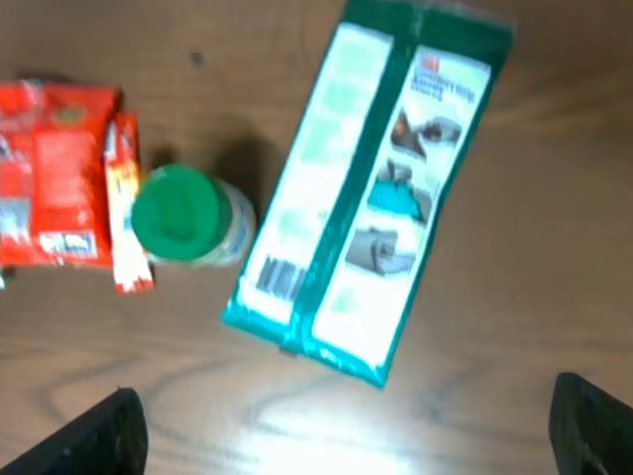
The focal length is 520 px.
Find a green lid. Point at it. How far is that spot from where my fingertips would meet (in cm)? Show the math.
Where the fingertips would meet: at (334, 427), depth ≈ 9.5 cm
Green lid: at (183, 203), depth ≈ 35.1 cm
Forward = object depth − fingertip depth = 35.1 − 9.5 = 25.6 cm
Right of the fingertips ≈ -10.3 cm
Down from the fingertips ≈ -5.7 cm
Total distance = √(forward² + right² + down²) = √(25.6² + (-10.3)² + (-5.7)²) = 28.2 cm
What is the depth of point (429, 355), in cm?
39.4
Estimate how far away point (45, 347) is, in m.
0.454
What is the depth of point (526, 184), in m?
0.391
